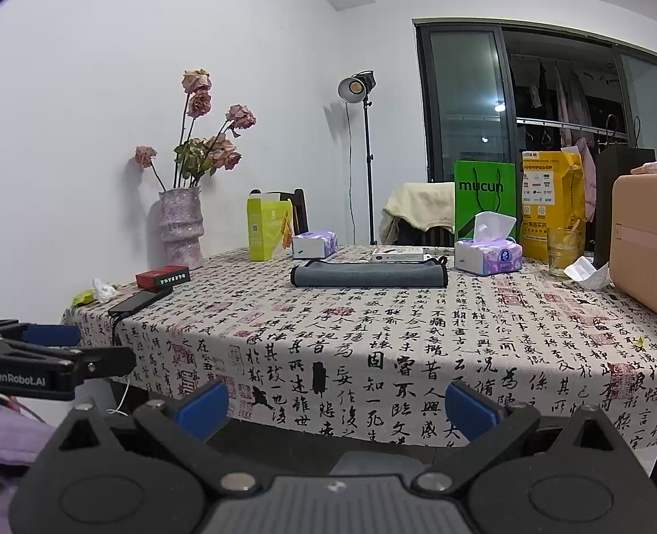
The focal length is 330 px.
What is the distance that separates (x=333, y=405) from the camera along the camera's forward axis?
0.368 meters

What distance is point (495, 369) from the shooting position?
0.295 m

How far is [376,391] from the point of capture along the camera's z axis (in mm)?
347

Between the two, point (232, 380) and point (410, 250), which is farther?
point (410, 250)

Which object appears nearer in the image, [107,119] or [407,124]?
[107,119]

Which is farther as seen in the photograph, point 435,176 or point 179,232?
point 435,176

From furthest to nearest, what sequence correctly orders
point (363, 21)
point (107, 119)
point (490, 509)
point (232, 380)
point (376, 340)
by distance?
point (363, 21)
point (107, 119)
point (232, 380)
point (376, 340)
point (490, 509)

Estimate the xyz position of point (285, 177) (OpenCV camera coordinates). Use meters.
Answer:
(-0.217, -0.453, 1.640)

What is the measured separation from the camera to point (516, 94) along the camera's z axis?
9.104 ft

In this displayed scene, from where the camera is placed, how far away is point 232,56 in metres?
1.169

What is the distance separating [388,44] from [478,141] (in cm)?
99.2

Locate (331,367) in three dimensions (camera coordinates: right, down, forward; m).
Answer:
(0.003, 0.112, 0.362)

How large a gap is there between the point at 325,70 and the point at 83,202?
1.858 metres

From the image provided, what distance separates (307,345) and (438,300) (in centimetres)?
24.5

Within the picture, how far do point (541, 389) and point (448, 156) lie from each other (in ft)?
7.543

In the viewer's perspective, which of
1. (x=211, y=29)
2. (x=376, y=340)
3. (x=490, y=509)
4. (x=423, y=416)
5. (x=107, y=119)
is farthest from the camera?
(x=211, y=29)

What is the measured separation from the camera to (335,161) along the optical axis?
2177 mm

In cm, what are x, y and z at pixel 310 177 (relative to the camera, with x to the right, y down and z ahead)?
(-10.6, -51.7, 188.5)

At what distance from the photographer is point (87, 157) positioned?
0.669m

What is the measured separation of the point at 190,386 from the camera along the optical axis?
467mm

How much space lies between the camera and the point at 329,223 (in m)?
2.069

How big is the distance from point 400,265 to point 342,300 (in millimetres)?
174

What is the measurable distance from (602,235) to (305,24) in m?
1.979
